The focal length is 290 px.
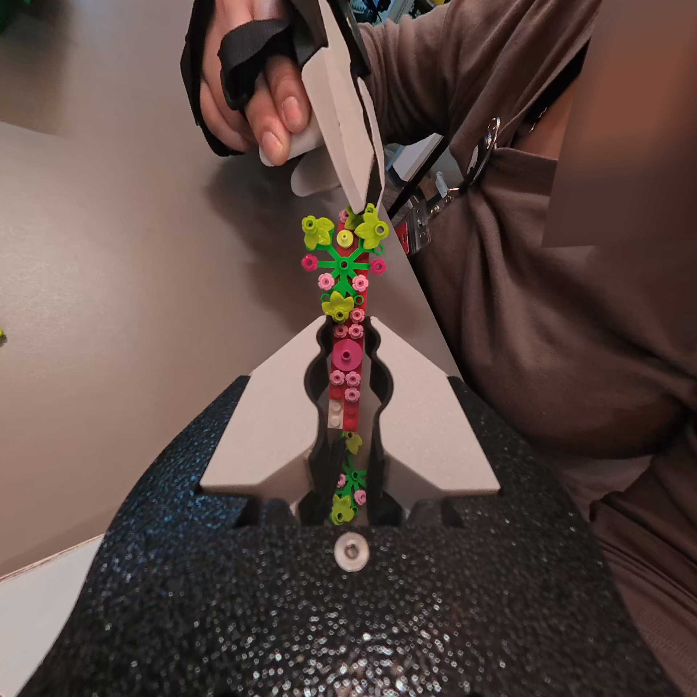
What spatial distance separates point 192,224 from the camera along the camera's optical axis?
0.647 ft

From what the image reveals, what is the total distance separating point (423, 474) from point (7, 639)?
0.139 m

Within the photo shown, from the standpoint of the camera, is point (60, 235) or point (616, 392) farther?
point (616, 392)

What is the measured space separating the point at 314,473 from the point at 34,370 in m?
0.136

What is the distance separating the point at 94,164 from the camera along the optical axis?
18.0 cm

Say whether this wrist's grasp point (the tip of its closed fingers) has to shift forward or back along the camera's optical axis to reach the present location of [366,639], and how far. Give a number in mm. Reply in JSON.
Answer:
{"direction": "back", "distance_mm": 112}

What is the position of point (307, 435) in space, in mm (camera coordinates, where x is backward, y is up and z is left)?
(-75, -22, 11)

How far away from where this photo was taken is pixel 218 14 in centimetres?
15.4

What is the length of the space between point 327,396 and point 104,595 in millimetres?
145

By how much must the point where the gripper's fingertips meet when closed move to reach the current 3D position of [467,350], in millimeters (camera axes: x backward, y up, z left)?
(-120, -17, -110)

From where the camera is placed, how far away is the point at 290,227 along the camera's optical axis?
24.6 centimetres

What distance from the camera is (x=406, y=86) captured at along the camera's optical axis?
1.033ft

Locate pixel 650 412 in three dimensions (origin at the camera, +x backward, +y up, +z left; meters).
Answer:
(-0.208, -0.045, -0.215)

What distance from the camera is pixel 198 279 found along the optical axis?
0.182 metres

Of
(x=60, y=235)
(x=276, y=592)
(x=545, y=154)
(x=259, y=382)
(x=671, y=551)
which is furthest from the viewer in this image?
(x=545, y=154)

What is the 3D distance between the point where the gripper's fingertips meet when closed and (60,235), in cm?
15.6

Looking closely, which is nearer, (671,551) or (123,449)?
(123,449)

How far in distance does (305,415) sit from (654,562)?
25.6 centimetres

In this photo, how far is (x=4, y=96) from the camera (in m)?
0.170

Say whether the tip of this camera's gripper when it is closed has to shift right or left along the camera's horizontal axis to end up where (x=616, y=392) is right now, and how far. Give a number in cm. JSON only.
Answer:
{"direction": "right", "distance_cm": 19.4}

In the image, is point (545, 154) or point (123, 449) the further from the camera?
point (545, 154)

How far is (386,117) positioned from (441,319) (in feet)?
0.819

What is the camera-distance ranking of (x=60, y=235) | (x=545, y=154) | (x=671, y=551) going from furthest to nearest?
(x=545, y=154), (x=671, y=551), (x=60, y=235)

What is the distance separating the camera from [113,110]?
0.206m

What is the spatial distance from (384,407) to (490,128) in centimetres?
30.0

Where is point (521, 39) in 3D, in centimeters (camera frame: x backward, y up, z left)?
(-23.7, 25.1, -14.1)

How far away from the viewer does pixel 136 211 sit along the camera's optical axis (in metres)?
0.181
